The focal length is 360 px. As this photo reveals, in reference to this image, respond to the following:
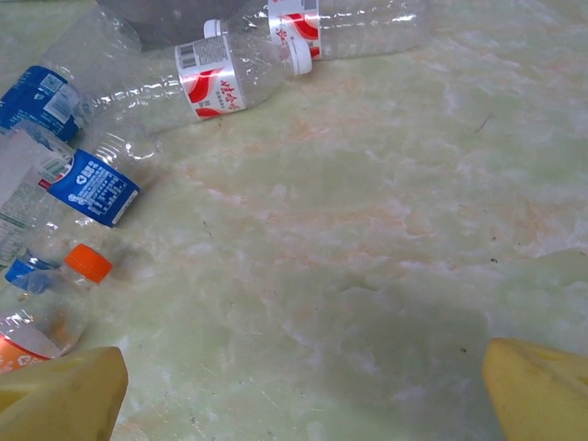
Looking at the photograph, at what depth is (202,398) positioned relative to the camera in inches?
9.54

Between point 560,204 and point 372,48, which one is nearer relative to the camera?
point 560,204

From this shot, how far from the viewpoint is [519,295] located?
248 mm

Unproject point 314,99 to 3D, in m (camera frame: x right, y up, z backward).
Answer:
(0.018, 0.123, -0.361)

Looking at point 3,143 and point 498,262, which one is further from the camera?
point 3,143

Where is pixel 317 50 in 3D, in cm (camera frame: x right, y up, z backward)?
(2.1, 17.4, -36.3)

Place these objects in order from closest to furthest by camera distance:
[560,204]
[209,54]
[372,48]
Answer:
[560,204] < [209,54] < [372,48]

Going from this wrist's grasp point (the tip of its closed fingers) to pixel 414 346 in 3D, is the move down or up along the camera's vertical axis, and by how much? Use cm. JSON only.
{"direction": "down", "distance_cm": 4.9}

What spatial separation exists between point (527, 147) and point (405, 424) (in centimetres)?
24.5

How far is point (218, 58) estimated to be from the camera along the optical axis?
0.316 metres

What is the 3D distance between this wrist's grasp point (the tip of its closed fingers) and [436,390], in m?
0.176

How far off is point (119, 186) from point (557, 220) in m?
0.342

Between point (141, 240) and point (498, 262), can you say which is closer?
point (498, 262)

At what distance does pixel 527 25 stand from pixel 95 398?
0.482m

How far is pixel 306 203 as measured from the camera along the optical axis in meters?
0.305

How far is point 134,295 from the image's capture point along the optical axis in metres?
0.284

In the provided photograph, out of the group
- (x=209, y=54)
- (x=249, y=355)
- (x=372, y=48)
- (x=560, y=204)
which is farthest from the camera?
(x=372, y=48)

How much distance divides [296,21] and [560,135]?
259 mm

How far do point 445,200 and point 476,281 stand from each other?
7.0 cm

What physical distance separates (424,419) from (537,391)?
174mm

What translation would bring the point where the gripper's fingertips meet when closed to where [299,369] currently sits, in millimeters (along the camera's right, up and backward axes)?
(1, -65, -151)

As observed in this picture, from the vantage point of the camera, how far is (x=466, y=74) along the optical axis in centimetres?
35.2

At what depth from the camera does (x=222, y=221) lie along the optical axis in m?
0.306

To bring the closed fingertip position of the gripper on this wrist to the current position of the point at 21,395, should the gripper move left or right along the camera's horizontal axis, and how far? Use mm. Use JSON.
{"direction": "left", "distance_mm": 56}

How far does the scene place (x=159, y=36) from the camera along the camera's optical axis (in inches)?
15.52

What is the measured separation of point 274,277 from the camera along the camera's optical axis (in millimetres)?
277

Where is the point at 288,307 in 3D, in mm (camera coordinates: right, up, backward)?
(-6, -64, -265)
